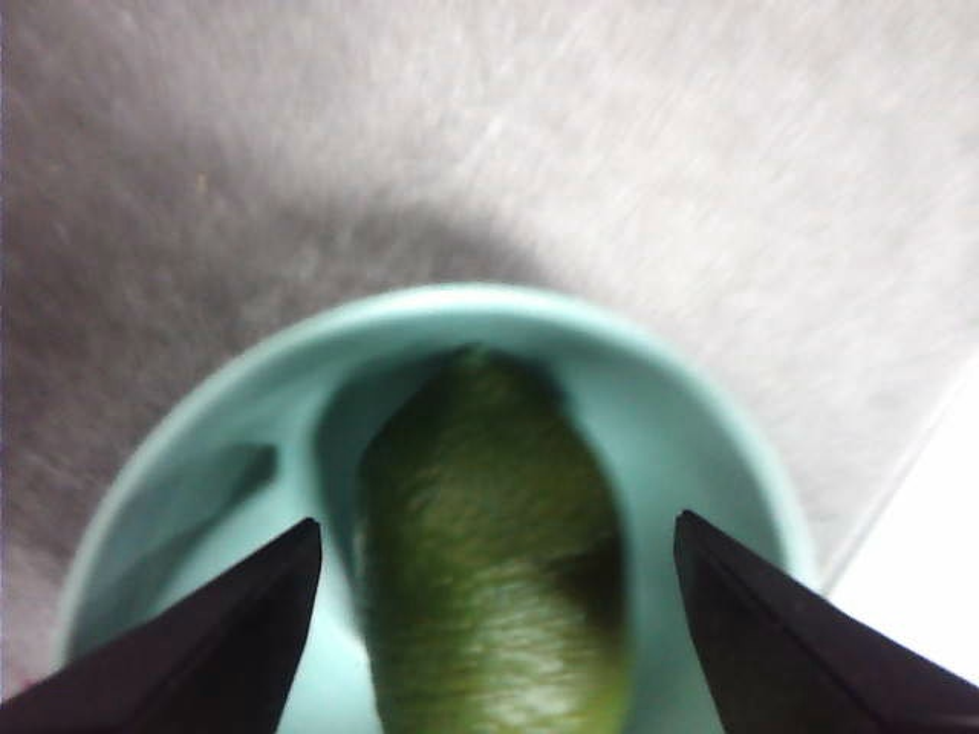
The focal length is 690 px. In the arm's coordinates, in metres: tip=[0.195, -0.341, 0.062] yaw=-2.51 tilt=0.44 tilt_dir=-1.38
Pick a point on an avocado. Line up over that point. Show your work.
Avocado: pixel (490, 568)
Spot straight below the gripper: (506, 534)
Gap right in the image ≈ -0.005 m
Gap up in the image ≈ -0.004 m
Image right, in the arm's axes = (cos(yaw), sin(yaw)) = (cos(-2.51), sin(-2.51)) = (-0.807, -0.590)
Image up, in the arm's axes = (-sin(yaw), cos(yaw)) = (0.590, -0.807)
Move = gap right × image right + gap up × image up = -0.005 × (-0.807, -0.590) + (-0.004) × (0.590, -0.807) = (0.002, 0.006) m
Target = tip + move = (0.195, -0.341) + (0.002, 0.006) = (0.197, -0.335) m
Distance to move = √(0.002² + 0.006²) = 0.006 m
Lined up already (within 0.02 m)? 0.006 < 0.02, so yes
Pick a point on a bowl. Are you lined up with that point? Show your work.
Bowl: pixel (689, 398)
Spot straight below the gripper: (506, 534)
Gap right in the image ≈ 0.033 m
Gap up in the image ≈ 0.024 m
Image right, in the arm's axes = (cos(yaw), sin(yaw)) = (cos(-2.51), sin(-2.51)) = (-0.807, -0.590)
Image up, in the arm's axes = (-sin(yaw), cos(yaw)) = (0.590, -0.807)
Move = gap right × image right + gap up × image up = 0.033 × (-0.807, -0.590) + 0.024 × (0.590, -0.807) = (-0.012, -0.039) m
Target = tip + move = (0.195, -0.341) + (-0.012, -0.039) = (0.183, -0.380) m
Distance to move = √((-0.012)² + (-0.039)²) = 0.041 m
Lined up (within 0.02 m)? 0.041 ≥ 0.02, so no
